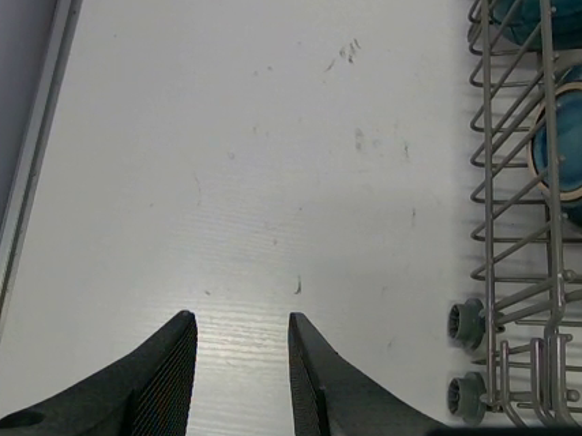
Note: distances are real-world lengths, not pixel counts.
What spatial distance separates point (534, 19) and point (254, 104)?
0.219 meters

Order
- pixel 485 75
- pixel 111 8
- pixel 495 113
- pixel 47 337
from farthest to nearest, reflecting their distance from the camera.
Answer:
pixel 111 8 → pixel 495 113 → pixel 485 75 → pixel 47 337

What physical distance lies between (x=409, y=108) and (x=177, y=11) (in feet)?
0.747

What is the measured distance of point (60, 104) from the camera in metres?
0.462

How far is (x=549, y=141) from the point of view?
10.99 inches

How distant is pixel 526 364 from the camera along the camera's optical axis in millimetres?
363

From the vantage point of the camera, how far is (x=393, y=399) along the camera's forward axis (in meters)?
0.085

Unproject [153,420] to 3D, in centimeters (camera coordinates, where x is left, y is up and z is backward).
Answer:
(2.5, -3.6, -9.2)

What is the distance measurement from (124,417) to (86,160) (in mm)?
404

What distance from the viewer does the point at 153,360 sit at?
0.100 meters

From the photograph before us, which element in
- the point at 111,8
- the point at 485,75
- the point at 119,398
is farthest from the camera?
the point at 111,8

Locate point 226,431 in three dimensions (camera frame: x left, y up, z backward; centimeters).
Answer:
(4.6, -15.2, -36.9)

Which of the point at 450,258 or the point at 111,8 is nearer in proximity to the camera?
the point at 450,258

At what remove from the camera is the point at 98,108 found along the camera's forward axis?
0.461m

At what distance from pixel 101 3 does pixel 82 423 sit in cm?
50.9

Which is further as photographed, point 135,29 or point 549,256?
point 135,29

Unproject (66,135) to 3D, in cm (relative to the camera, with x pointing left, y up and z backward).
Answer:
(19.2, 7.0, -45.1)

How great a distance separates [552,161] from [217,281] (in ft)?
0.793

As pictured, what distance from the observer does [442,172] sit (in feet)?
1.455

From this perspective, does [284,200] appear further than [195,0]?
No

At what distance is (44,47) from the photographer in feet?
1.675

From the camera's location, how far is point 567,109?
0.943 feet

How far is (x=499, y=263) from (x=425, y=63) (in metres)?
0.187
